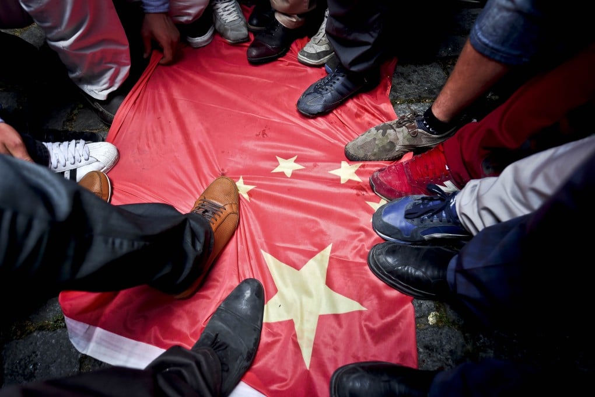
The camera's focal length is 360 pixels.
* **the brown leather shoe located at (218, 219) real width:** 116 mm
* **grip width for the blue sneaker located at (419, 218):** 108 mm
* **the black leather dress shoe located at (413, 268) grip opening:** 108 mm
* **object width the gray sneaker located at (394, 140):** 102 mm
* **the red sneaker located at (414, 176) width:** 87 mm
